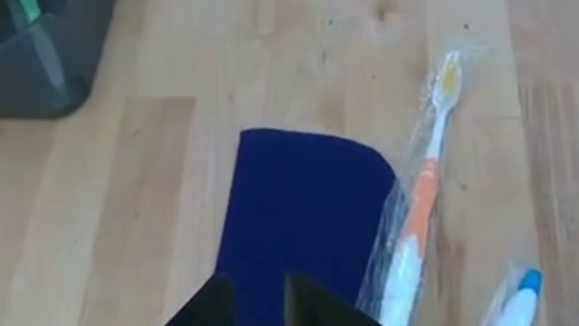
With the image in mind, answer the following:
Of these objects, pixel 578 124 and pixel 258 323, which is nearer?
pixel 258 323

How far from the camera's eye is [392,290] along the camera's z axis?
0.833 ft

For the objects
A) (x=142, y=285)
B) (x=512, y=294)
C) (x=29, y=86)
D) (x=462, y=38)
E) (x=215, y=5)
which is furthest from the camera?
(x=215, y=5)

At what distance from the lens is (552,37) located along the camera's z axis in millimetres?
325

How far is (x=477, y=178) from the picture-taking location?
0.288 metres

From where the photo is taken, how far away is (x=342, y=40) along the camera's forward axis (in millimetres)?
336

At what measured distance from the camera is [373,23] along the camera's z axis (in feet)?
1.117

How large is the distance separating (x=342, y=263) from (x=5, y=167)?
0.221 metres

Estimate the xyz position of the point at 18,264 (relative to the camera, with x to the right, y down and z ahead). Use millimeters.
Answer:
(-160, 60, 280)

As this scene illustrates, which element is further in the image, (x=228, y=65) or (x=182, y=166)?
(x=228, y=65)

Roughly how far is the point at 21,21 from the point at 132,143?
0.142 metres

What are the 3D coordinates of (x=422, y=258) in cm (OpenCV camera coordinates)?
(6.4, 4.7, 26.4)

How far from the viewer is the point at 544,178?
285 mm

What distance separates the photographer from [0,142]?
321 millimetres

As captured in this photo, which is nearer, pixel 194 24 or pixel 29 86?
pixel 29 86

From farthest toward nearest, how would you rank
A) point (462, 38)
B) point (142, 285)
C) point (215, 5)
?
point (215, 5) > point (462, 38) > point (142, 285)

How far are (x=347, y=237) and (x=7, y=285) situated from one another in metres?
0.196

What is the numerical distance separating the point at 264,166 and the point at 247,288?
7.2 centimetres

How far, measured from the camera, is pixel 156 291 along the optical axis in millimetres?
268

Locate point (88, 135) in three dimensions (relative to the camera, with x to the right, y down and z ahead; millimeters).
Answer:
(-130, -18, 318)

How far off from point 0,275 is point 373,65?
0.255m

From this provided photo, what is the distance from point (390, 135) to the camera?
303mm

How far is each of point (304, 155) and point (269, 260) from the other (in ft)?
0.212
